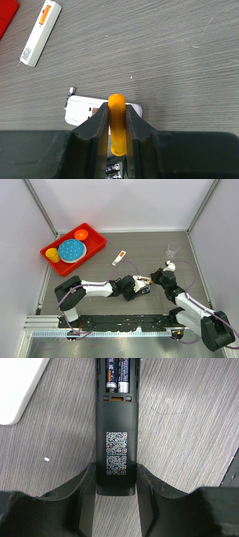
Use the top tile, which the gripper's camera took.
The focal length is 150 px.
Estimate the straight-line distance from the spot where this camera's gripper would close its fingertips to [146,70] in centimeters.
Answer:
8.8

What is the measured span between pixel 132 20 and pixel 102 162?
0.223m

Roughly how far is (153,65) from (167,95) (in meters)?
0.047

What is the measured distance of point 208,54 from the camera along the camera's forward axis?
18.1cm

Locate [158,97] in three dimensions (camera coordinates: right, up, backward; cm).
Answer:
(5.3, -1.1, -20.0)

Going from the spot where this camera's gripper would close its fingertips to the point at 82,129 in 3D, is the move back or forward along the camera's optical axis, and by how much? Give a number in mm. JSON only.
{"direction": "back", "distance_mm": 67}

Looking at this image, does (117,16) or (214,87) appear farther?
(117,16)

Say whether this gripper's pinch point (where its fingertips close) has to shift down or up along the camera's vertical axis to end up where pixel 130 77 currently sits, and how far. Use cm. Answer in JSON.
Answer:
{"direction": "up", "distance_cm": 3.6}

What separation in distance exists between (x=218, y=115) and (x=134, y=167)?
0.491ft

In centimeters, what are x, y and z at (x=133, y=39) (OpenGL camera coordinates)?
(2.2, 7.9, -23.0)

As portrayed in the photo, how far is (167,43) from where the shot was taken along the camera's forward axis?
0.675ft

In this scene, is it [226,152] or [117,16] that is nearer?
[226,152]

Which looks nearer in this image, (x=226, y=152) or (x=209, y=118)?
(x=226, y=152)

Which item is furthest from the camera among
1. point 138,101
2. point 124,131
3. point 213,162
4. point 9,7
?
point 9,7

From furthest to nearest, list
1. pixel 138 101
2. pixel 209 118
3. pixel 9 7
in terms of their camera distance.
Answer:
pixel 9 7, pixel 138 101, pixel 209 118

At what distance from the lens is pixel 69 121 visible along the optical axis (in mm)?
243

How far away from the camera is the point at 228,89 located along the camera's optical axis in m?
0.166

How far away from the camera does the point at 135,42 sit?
8.99 inches

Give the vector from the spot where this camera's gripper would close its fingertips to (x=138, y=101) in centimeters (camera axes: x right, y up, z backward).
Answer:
(2.9, 0.0, -6.3)

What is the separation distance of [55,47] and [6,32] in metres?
0.226

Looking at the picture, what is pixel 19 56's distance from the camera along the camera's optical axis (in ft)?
1.207

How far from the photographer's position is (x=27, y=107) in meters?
0.323

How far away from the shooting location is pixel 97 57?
0.258m

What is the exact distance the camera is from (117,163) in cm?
20.8

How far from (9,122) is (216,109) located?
0.418 meters

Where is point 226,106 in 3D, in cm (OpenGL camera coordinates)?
(12.1, -2.0, -16.5)

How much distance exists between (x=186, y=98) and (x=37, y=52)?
1.025 feet
